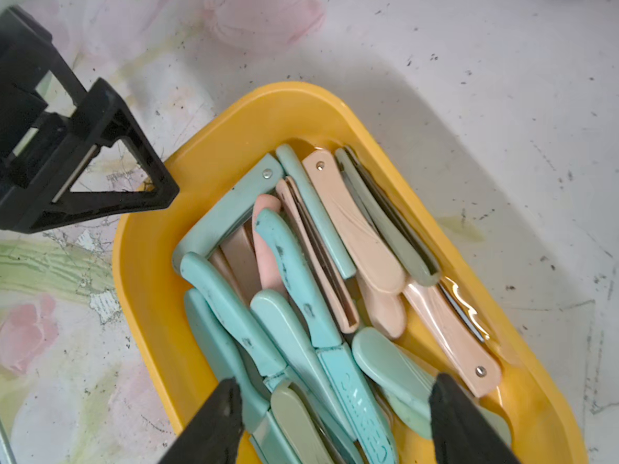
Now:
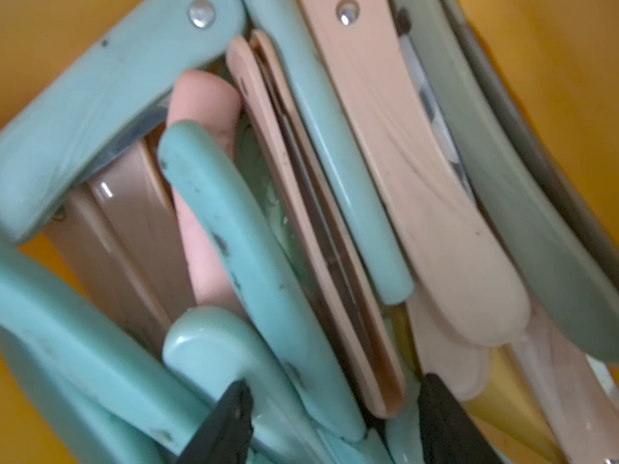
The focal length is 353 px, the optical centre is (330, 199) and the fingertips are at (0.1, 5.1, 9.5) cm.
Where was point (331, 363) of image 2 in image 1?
[322, 303]
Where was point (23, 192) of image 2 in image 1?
[201, 245]
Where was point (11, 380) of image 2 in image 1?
[186, 325]
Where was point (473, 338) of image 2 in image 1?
[381, 288]
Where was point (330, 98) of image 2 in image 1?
[316, 197]
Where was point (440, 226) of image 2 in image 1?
[362, 241]
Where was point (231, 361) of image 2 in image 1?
[277, 312]
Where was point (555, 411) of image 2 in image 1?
[442, 339]
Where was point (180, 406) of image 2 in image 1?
[255, 328]
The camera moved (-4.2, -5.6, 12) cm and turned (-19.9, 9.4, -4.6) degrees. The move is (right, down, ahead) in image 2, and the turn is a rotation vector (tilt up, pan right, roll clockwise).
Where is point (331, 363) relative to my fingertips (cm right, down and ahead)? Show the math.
Match in image 1: (322, 303)
Lens distortion: small
Without the rotation = (322, 303) rotated by (19.9, -9.4, 4.6) degrees = (261, 175)
Disparity in y = 175 - 363 = -188 px
Pixels from centre = 175 - 199 = -24 px
Depth = (focal length * move down - pixels from centre * move ahead) / disparity = (353 * (-5.6) - (-24) * 12) / (-188) = (-1976.8 - (-288)) / (-188) = -1688.8 / (-188) = 9.0 cm
Right of the camera: about 0.0 cm
Down from the camera: about 3.9 cm
From the fingertips = (right, down, depth) - fingertips = (0.0, 3.9, 9.0) - (0.1, 5.1, 9.5) = (-0.1, -1.2, -0.5) cm
If I closed now, would that point be between the fingertips? maybe
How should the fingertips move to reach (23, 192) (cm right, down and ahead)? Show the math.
Match in image 1: (201, 245)
Lens distortion: small
Without the rotation = (201, 245) rotated by (19.9, -9.4, 4.6) degrees = (128, 105)
Disparity in x = 128 - 23 = 105 px
Pixels from centre = 128 - 330 = -202 px
Depth = (focal length * move right - pixels from centre * move ahead) / disparity = (353 * (-4.2) - (-202) * 12) / 105 = (-1482.6 - (-2424)) / 105 = 941.4 / 105 = 9.0 cm
Right of the camera = (x - centre x) * depth / focal length = (23 - 330) * 9.0 / 353 = -7.8 cm
Down from the camera = (y - centre y) * depth / focal length = (192 - 199) * 9.0 / 353 = -0.2 cm
From the fingertips = (right, down, depth) - fingertips = (-7.8, -0.2, 9.0) - (0.1, 5.1, 9.5) = (-7.9, -5.3, -0.5) cm
If I closed now, would that point be between the fingertips? no
